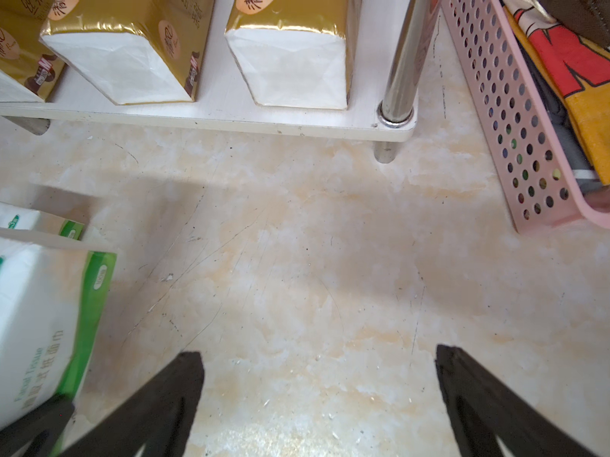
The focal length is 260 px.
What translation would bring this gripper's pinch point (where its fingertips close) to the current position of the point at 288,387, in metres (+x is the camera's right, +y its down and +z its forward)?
(-0.020, 0.086, 0.141)

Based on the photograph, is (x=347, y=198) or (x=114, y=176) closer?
(x=347, y=198)

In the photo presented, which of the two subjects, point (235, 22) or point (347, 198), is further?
point (347, 198)

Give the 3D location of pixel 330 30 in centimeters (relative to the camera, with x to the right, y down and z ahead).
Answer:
(1.7, -11.9, 16.3)

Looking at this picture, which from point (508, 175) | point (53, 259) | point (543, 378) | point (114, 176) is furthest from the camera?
point (114, 176)

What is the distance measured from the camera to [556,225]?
192 mm

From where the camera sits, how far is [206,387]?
0.812ft

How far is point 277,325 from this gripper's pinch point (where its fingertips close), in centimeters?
16.5

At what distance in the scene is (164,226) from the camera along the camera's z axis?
0.300m

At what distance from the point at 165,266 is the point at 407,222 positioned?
0.262m

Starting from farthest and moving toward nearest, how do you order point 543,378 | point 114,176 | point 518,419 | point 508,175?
point 114,176
point 508,175
point 543,378
point 518,419

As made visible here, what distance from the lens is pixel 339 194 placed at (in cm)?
27.9

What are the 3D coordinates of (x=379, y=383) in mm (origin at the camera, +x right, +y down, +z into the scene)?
(66, 128, 226)

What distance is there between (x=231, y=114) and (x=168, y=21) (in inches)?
3.10

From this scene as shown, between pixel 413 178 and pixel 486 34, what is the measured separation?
0.146 metres

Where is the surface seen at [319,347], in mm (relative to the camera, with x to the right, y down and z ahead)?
(14, 104, 242)

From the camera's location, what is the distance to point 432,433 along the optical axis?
211mm

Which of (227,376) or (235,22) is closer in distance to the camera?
(235,22)

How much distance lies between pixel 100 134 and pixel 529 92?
0.477m

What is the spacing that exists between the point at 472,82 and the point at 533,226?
165 mm

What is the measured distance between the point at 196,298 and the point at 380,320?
0.611 feet

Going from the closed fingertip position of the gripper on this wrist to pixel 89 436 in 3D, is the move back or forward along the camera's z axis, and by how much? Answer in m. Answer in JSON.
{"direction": "back", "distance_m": 0.033}

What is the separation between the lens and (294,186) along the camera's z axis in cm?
29.0

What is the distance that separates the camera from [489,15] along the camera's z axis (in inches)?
9.06

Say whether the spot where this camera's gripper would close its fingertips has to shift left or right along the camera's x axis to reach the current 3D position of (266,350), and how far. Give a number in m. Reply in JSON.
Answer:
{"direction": "left", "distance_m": 0.042}

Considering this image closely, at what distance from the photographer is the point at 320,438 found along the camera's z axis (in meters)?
0.222

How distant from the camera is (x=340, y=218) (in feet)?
0.891
